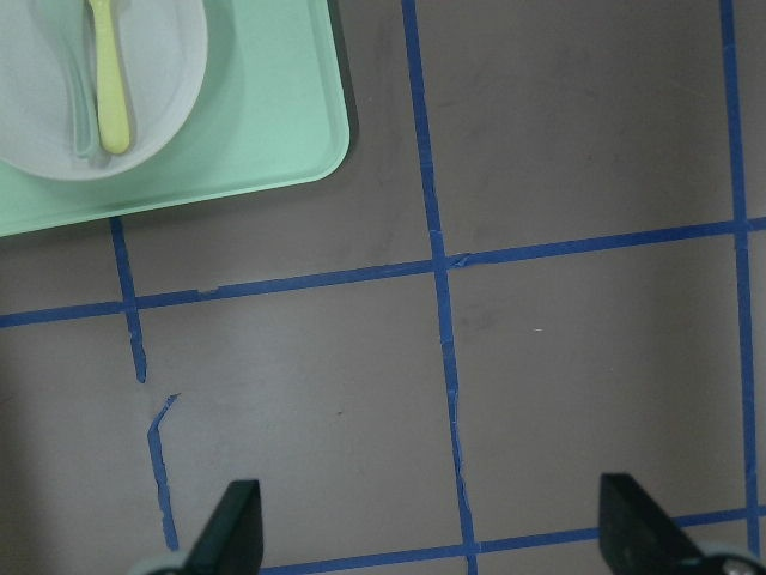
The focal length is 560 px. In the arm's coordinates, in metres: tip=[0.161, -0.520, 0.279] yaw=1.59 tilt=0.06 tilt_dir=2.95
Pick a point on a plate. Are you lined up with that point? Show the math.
Plate: at (163, 32)
Going straight down, the gripper lands at: (400, 344)
Gap right in the picture ≈ -0.167 m
Gap up in the picture ≈ 0.237 m
Picture right, in the arm's axes = (cos(yaw), sin(yaw)) = (cos(1.59), sin(1.59)) = (-0.019, 1.000)
Picture up, in the arm's axes = (-sin(yaw), cos(yaw)) = (-1.000, -0.019)
Move = gap right × picture right + gap up × picture up = -0.167 × (-0.019, 1.000) + 0.237 × (-1.000, -0.019) = (-0.234, -0.172) m
New position = tip + move = (0.161, -0.520) + (-0.234, -0.172) = (-0.073, -0.692) m
Length of the move = √((-0.234)² + (-0.172)²) = 0.290 m
Lined up (within 0.02 m)? 0.290 ≥ 0.02, so no
